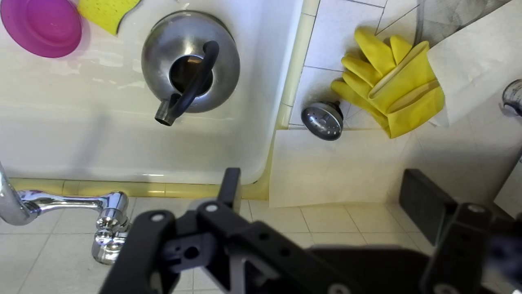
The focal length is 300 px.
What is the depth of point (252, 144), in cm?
64.2
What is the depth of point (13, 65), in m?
0.58
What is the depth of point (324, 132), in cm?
54.2
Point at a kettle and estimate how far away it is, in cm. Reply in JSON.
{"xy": [183, 43], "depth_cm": 52.4}
